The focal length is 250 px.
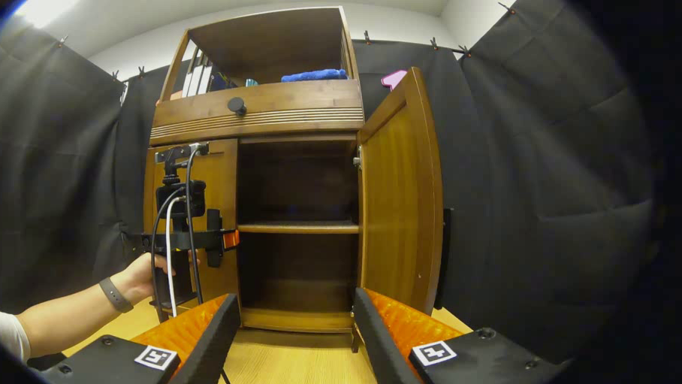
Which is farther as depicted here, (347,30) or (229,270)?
(347,30)

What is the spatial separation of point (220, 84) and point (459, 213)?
3.692 ft

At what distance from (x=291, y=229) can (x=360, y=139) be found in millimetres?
269

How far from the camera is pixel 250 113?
52.9 cm

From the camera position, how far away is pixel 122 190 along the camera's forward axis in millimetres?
889

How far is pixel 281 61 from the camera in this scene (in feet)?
3.070

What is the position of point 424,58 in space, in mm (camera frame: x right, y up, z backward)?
(508, 820, -1093)

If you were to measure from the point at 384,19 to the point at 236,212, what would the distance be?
185.5 cm

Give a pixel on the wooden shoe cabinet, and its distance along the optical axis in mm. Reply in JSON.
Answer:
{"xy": [261, 107], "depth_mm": 532}

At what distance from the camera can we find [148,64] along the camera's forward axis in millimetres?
1286

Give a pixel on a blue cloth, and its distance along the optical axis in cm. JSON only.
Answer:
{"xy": [314, 75], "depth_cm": 58.1}

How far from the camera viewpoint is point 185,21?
4.671 ft

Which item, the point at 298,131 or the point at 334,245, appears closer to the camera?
the point at 298,131

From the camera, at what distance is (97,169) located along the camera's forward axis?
30.20 inches

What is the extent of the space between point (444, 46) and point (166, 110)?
1.513 m

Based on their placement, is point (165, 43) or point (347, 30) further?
point (165, 43)

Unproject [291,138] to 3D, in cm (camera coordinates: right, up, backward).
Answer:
(-11.0, 14.0, -53.6)

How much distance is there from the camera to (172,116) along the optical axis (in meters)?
0.515

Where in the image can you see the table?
[298, 382]

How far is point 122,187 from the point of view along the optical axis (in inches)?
35.08
